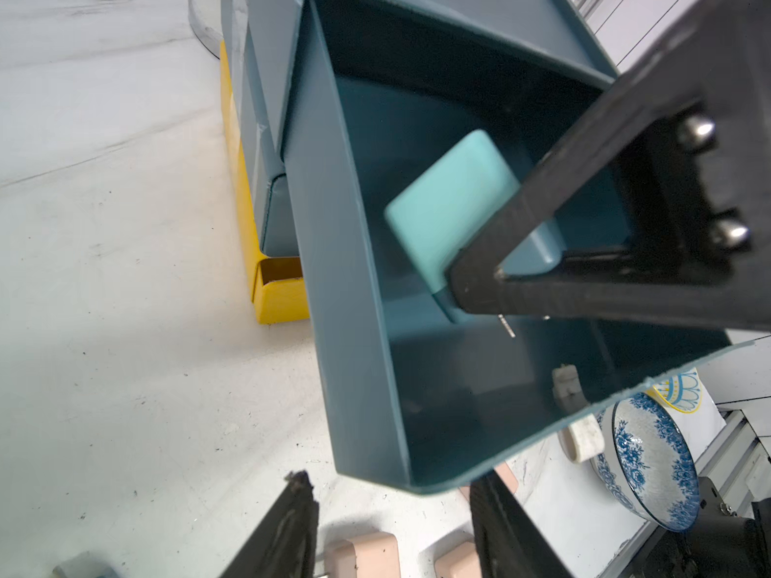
[INFO] the blue-patterned bowl located at (x=643, y=466) L/R of the jaws: right
[INFO] offset from gripper axis to the teal plug (inches): 0.9 to the right and 2.6 up
[INFO] the teal plug offset from the jaw tips along pointing direction (inches): 1.7
